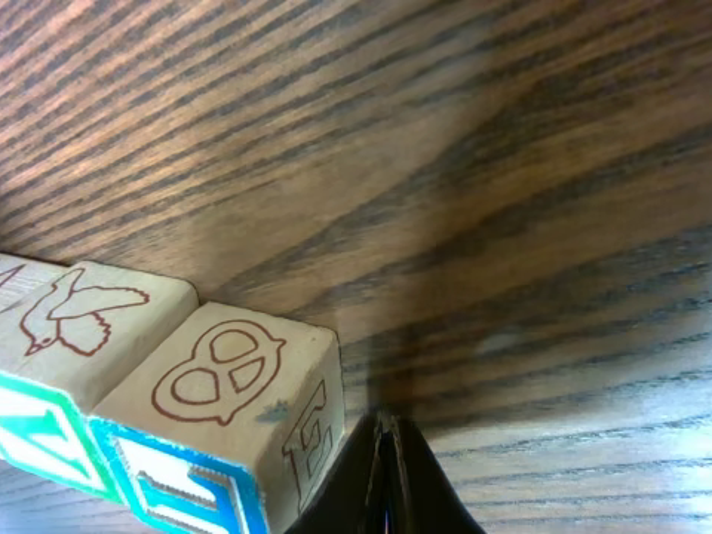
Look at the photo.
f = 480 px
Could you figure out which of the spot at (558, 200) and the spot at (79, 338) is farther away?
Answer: The spot at (79, 338).
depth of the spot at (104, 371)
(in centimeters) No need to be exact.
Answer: Around 8 centimetres.
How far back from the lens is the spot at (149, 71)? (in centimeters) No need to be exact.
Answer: Around 8 centimetres.
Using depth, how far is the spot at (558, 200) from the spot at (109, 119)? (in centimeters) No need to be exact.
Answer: Around 7 centimetres.
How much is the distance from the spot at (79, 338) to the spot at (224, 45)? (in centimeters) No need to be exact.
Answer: Around 6 centimetres.
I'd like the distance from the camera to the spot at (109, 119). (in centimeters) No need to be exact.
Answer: Around 8 centimetres.
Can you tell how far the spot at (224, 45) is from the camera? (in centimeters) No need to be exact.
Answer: Around 7 centimetres.
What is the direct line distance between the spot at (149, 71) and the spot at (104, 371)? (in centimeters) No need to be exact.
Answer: Around 5 centimetres.
